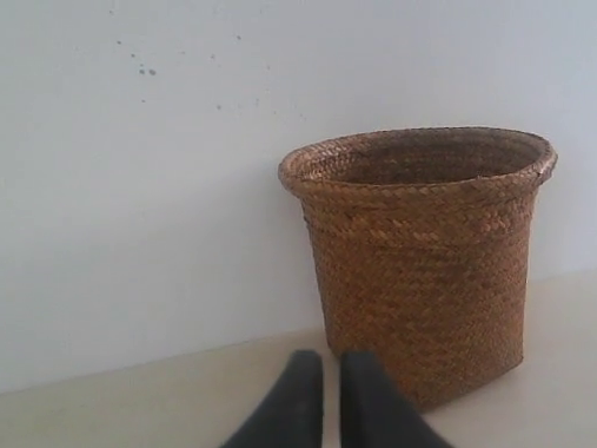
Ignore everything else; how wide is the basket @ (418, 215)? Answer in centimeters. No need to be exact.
20
